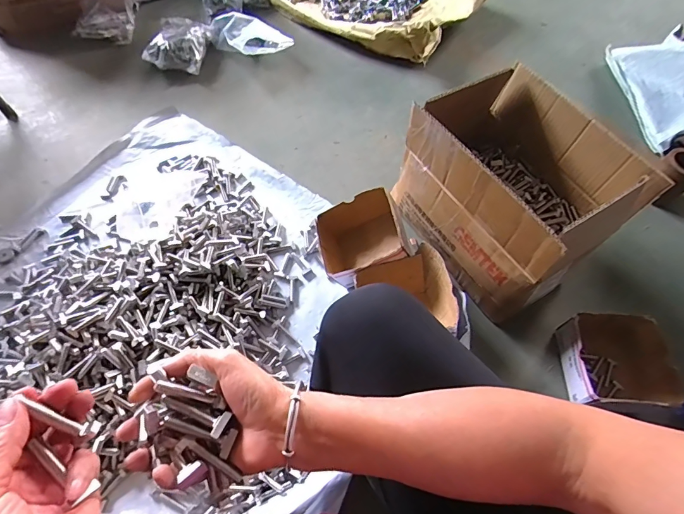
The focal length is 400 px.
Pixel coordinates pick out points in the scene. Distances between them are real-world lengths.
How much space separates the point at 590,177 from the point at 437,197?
0.848 ft

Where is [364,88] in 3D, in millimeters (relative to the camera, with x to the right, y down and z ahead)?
(61, -447, 1063)

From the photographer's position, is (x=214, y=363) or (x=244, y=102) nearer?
(x=214, y=363)

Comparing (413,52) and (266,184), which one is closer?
(266,184)

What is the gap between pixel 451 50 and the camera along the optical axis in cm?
109.9

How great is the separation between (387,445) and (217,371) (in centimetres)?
13.6

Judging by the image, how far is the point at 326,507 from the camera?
0.529 m

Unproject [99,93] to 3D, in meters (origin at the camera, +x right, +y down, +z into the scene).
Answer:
(-0.616, -0.415, 1.024)

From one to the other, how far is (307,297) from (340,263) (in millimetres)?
91

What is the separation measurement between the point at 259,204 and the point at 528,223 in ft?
1.764

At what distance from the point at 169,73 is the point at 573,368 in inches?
45.01

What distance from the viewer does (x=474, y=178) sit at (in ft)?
1.966

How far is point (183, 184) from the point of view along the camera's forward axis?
83.7 cm

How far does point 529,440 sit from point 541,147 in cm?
60.8

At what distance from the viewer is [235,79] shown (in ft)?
3.488

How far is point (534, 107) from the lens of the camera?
0.700 meters

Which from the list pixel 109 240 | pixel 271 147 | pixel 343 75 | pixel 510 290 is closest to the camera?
pixel 510 290

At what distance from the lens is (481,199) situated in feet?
2.012

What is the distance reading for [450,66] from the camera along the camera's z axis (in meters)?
1.070

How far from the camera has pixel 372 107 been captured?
3.386 feet

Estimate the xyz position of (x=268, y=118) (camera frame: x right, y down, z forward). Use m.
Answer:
(-0.186, -0.353, 1.021)

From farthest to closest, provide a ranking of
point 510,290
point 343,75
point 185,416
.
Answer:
point 343,75
point 510,290
point 185,416

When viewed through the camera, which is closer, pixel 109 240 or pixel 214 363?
pixel 214 363
